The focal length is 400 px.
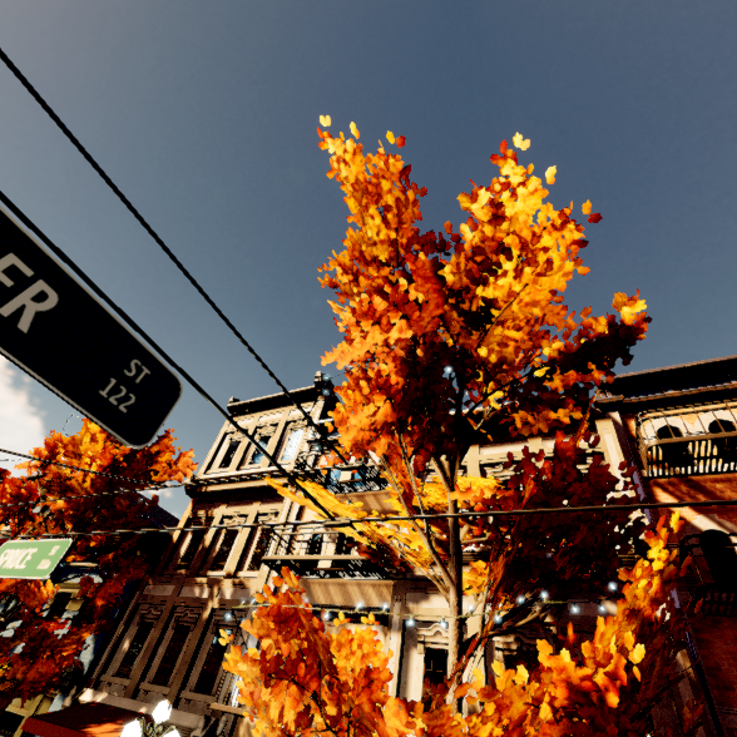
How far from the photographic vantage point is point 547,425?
6.02 m

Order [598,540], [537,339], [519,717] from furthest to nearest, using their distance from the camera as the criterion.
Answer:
[537,339] → [598,540] → [519,717]

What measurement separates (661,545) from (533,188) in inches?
164

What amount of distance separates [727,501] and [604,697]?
2299 millimetres

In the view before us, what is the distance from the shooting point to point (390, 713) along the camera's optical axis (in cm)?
537

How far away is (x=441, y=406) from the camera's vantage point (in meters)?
6.23

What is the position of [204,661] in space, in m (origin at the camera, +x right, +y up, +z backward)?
(-4.29, -7.69, -10.57)

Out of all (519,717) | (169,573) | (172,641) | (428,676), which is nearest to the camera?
(519,717)

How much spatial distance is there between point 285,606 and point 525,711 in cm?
248

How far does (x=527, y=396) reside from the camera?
587 centimetres

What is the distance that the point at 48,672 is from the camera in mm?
9297

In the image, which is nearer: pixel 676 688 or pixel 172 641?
pixel 676 688

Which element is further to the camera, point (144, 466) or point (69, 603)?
point (69, 603)

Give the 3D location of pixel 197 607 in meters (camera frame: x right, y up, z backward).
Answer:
(-5.01, -7.00, -11.79)

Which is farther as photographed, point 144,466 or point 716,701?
point 144,466

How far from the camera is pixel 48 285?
1.79m

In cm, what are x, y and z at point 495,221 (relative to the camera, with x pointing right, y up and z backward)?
(147, 170, -462)

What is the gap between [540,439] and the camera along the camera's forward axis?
1039cm

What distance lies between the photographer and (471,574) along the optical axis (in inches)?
256

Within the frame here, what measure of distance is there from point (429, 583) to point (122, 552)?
9.22 metres

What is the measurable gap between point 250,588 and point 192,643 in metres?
1.95

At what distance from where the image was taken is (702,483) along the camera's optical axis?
27.5 ft

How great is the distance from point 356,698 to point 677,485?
313 inches
